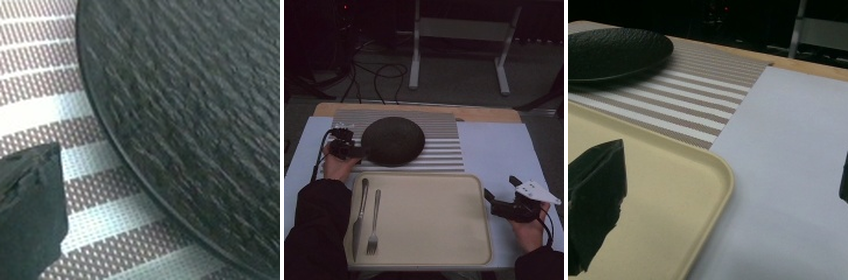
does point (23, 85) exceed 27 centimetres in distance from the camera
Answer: nope
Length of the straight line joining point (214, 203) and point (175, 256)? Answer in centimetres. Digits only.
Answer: 2.3
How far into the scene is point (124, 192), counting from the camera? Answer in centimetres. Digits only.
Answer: 13.6
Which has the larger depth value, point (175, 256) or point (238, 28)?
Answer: point (238, 28)
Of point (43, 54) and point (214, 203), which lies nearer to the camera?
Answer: point (214, 203)
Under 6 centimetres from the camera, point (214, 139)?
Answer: nope
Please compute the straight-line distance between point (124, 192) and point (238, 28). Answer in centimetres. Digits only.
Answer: 8.7
